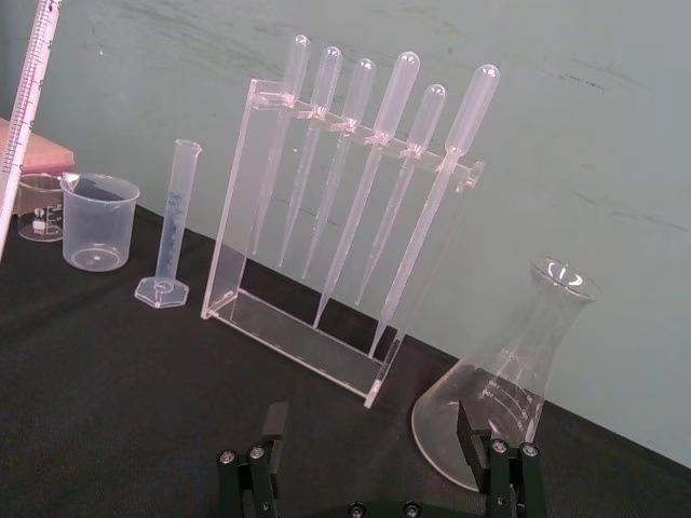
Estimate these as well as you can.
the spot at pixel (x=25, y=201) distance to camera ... 34.9 centimetres
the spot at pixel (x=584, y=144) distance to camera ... 53.3 centimetres
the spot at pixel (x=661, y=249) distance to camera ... 53.8 centimetres
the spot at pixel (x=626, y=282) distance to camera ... 56.3 centimetres
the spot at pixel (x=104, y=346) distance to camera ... 29.0 centimetres
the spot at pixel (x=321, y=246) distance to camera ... 66.5 centimetres
